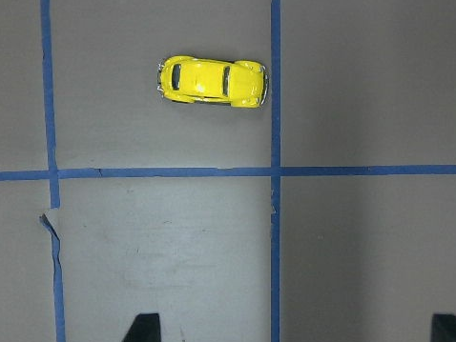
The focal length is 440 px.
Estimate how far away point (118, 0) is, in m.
0.466
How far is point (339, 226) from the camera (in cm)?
49.0
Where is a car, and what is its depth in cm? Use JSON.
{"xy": [189, 79], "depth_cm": 43.8}
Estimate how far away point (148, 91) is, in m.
0.476
